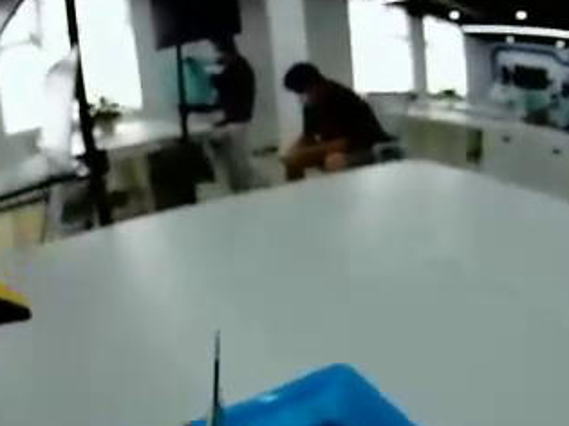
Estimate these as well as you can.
From the camera's point of view, which is nearer: the spot at (378,83) or the spot at (123,197)?
spot at (123,197)
Give the 3D distance separating the spot at (163,143) and the spot at (203,287). Give it in meters. Just the number.
1.729
For this image, determine the depth of the spot at (89,235). Give it in meters. Just the number.
0.646
Estimate the real-world distance between the spot at (123,197) and the spot at (483,327). Give it in meters. Just the number.
2.626
Depth of the spot at (405,230) from the viewer (meters)? Just the number.
0.626
